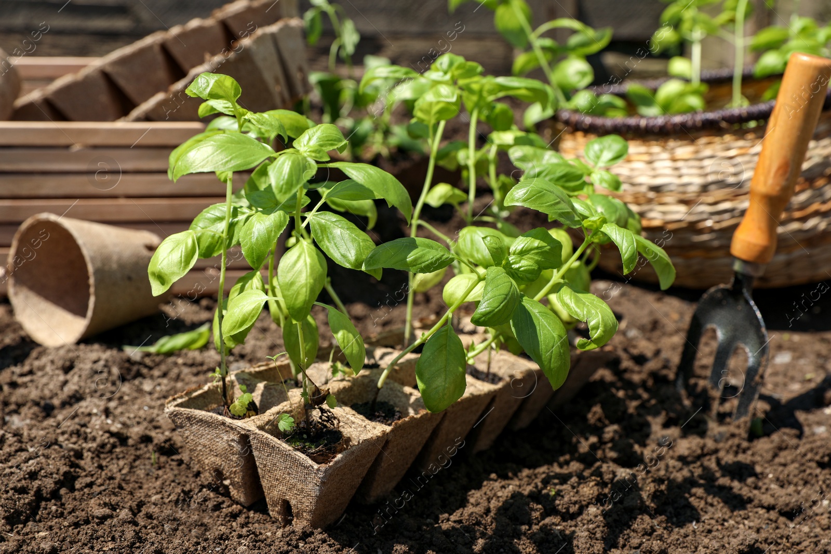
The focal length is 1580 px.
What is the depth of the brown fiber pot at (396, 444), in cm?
91.9
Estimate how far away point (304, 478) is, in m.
0.89
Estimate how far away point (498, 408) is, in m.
0.96
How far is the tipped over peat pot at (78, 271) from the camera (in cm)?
104.2
